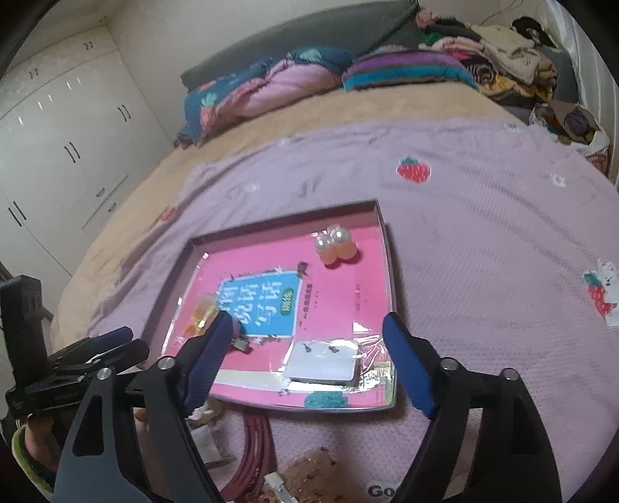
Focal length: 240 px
From where this photo was taken, how far away is pixel (475, 111) in cm?
~45.4 cm
what depth is pixel (356, 338) at
Give it in cm.
~20.6 cm
I want to know how far pixel (334, 238) is from the camera. Give it in cm.
~25.9 cm
How much distance separates the camera from pixel (123, 174) in cm?
~178.4 cm
In terms of distance to the camera, which is greater: pixel (459, 210) or pixel (300, 398)?
Pixel (459, 210)
